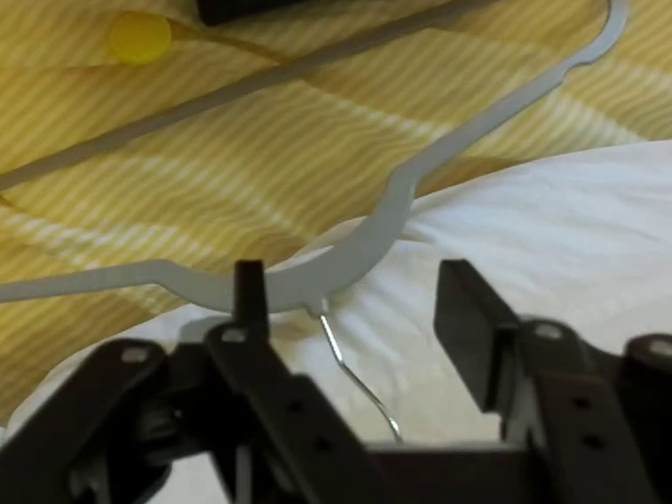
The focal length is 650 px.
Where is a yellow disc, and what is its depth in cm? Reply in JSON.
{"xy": [141, 29], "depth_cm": 33.4}
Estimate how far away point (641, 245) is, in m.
0.276
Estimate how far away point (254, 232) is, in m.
0.377
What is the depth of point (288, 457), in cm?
8.5
